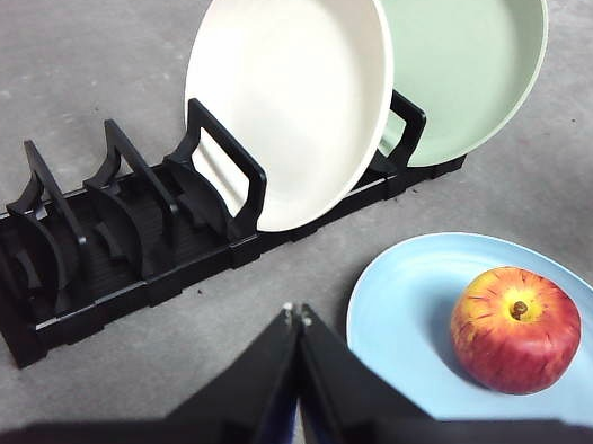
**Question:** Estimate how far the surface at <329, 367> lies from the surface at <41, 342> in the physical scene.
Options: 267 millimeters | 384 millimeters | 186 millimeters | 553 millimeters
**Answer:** 267 millimeters

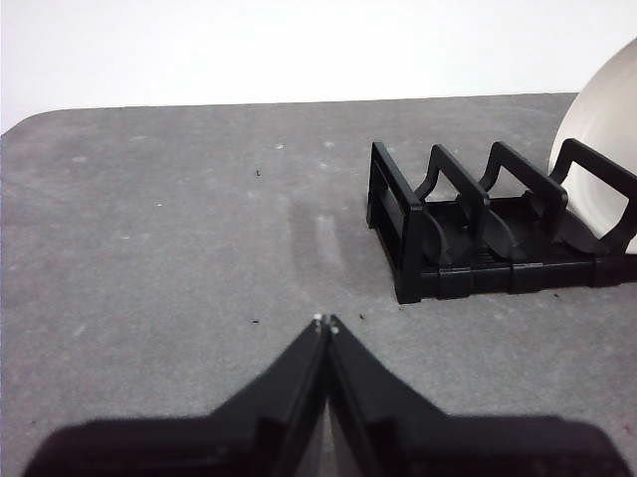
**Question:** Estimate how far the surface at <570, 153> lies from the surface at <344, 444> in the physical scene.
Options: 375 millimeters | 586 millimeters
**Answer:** 375 millimeters

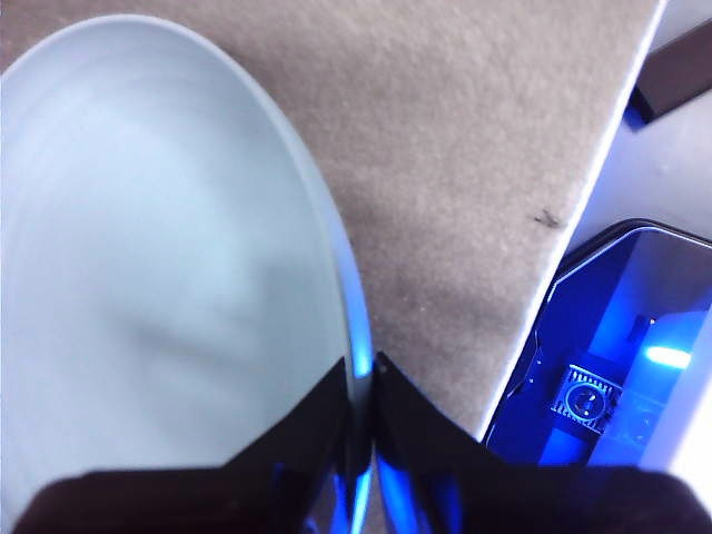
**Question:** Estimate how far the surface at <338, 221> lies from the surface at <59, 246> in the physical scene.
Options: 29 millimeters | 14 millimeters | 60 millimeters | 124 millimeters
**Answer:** 124 millimeters

